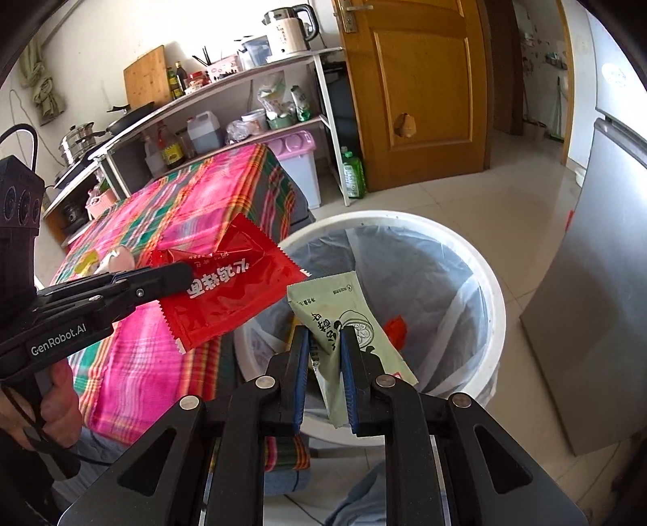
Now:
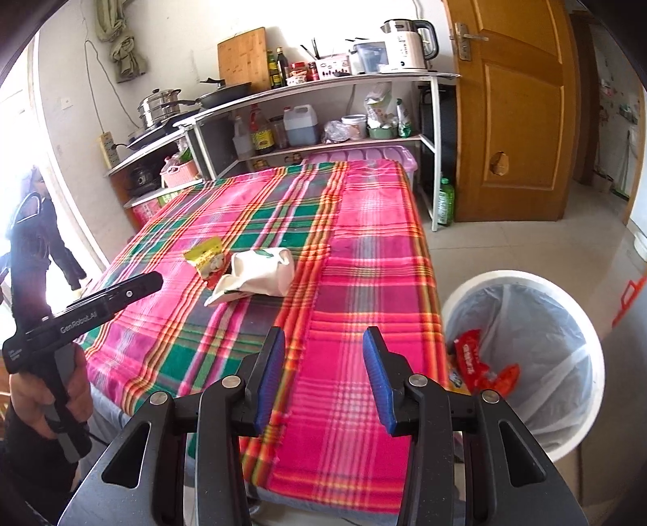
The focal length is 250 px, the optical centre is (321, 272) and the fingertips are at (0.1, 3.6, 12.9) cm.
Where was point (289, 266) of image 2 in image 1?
[122, 258]
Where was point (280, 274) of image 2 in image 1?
[113, 265]
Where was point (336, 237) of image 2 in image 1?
[171, 226]
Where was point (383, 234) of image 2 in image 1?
[206, 212]
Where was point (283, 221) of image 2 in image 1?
[146, 225]
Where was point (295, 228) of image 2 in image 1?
[151, 228]
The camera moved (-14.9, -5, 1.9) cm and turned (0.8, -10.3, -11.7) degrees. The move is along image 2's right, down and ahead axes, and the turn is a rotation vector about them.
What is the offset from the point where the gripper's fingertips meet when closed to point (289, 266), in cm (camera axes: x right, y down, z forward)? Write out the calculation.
Same point in image 1: (122, 258)
Lens distortion: too large to triangulate
Depth ≈ 23.7 cm
Right of the camera = (x − centre x) × depth ÷ focal length = (289 − 321) × 23.7 ÷ 250 = -3.0 cm
Down from the camera = (y − centre y) × depth ÷ focal length = (266 − 272) × 23.7 ÷ 250 = -0.6 cm
Offset = (right, down, depth) − fingertips = (-3.0, -0.6, 23.7) − (0.1, 3.6, 12.9) = (-3.1, -4.2, 10.8) cm
Between the fingers? no
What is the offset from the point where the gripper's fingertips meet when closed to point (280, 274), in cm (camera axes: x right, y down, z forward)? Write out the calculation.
Same point in image 1: (113, 265)
Lens distortion: too large to triangulate
Depth ≈ 22.4 cm
Right of the camera = (x − centre x) × depth ÷ focal length = (280 − 321) × 22.4 ÷ 250 = -3.7 cm
Down from the camera = (y − centre y) × depth ÷ focal length = (274 − 272) × 22.4 ÷ 250 = 0.2 cm
Offset = (right, down, depth) − fingertips = (-3.7, 0.2, 22.4) − (0.1, 3.6, 12.9) = (-3.8, -3.4, 9.5) cm
Between the fingers? no
